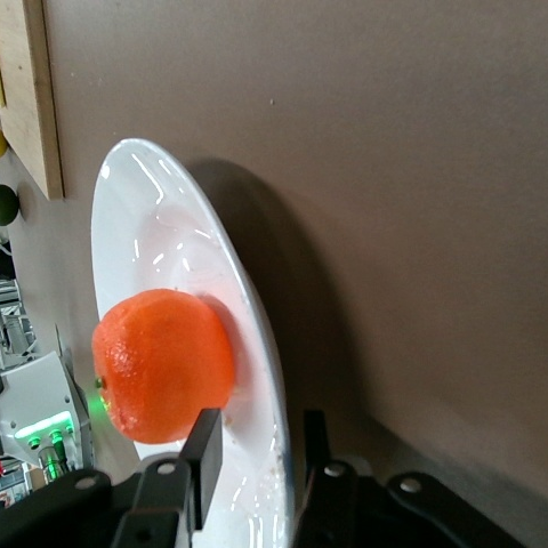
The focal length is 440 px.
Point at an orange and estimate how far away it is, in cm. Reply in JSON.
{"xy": [163, 354], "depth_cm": 18.5}
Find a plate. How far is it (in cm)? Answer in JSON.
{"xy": [158, 233], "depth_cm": 24.2}
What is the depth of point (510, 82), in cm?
9.5
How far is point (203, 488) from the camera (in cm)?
13.5
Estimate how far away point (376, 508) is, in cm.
10.9
